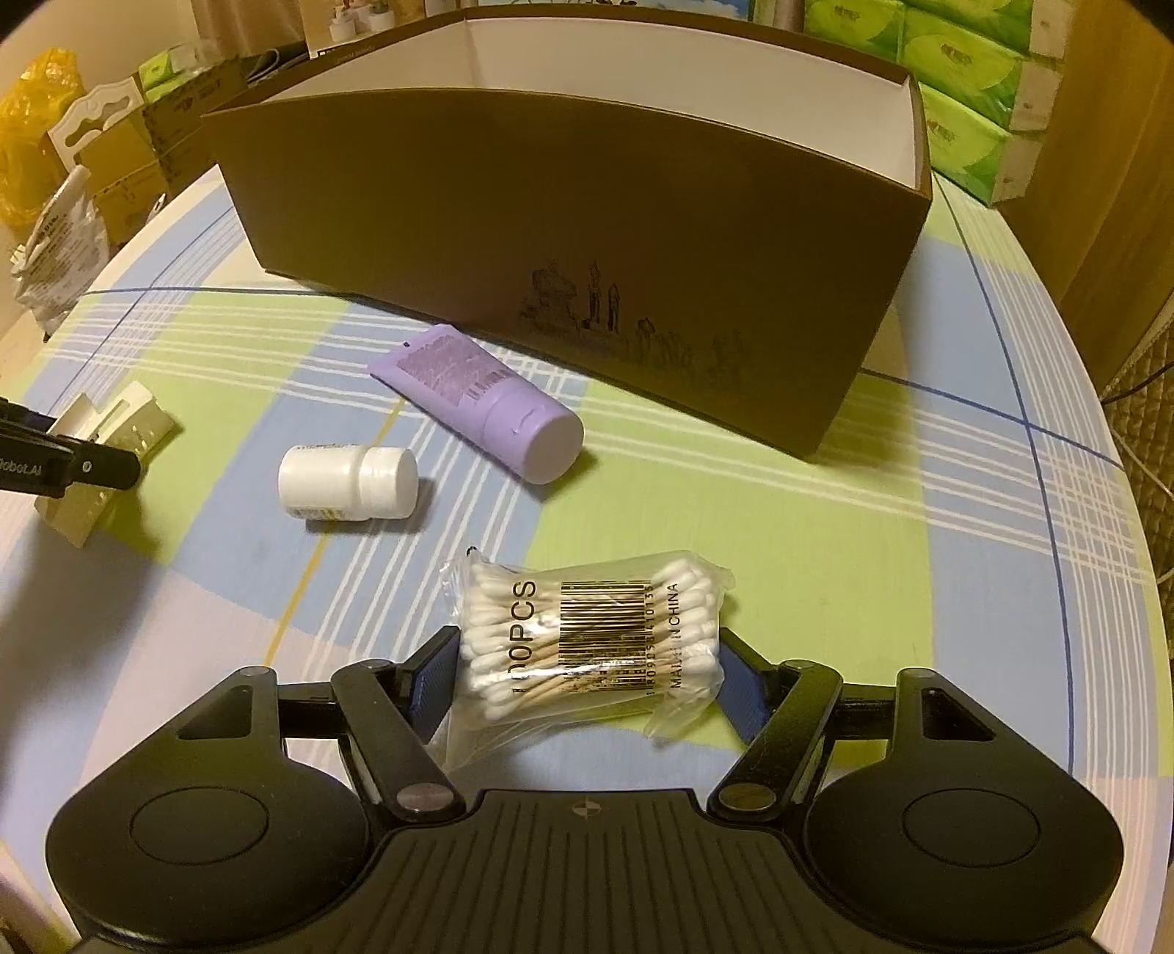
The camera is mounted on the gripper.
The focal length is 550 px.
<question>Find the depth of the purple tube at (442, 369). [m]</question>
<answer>about 0.207 metres</answer>
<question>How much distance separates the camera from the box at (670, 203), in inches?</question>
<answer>about 5.6 inches</answer>
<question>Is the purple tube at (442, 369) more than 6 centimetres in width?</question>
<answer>no</answer>
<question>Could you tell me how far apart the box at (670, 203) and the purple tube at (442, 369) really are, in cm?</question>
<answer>about 10.9 centimetres</answer>
